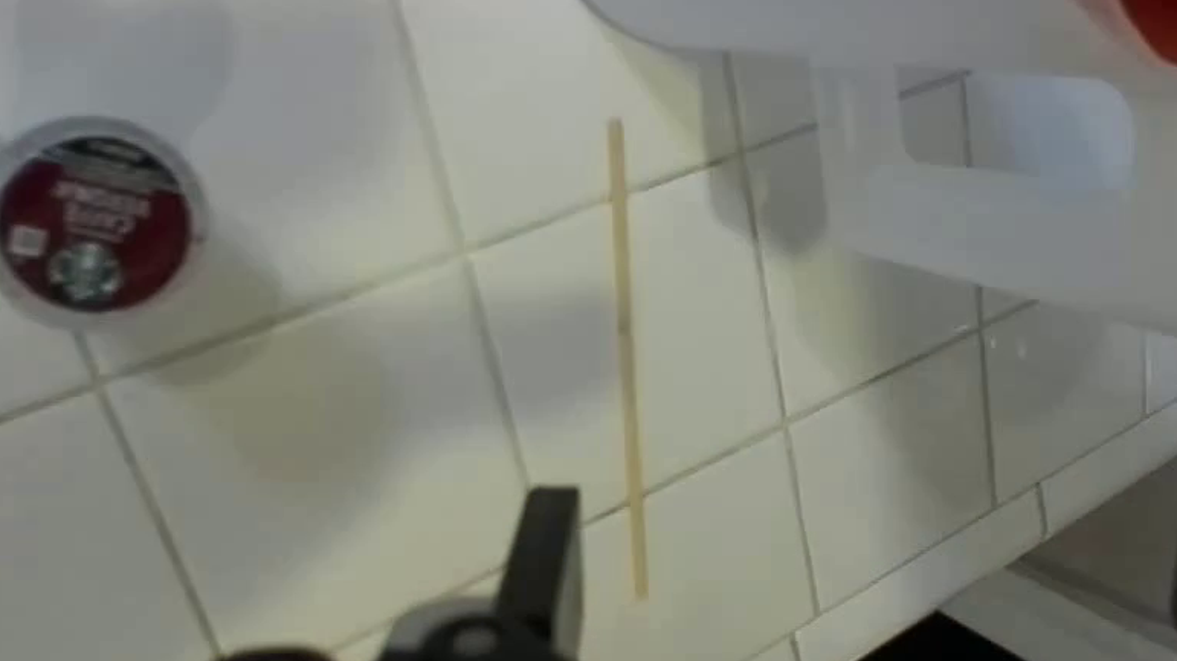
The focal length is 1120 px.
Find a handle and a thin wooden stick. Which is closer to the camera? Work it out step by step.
Handle: at (1144, 249), depth ≈ 28.4 cm
Thin wooden stick: at (615, 127), depth ≈ 37.2 cm
Depths: 28.4 < 37.2
Closer to the camera: handle
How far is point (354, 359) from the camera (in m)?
0.345
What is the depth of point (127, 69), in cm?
29.2
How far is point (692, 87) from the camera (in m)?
0.384
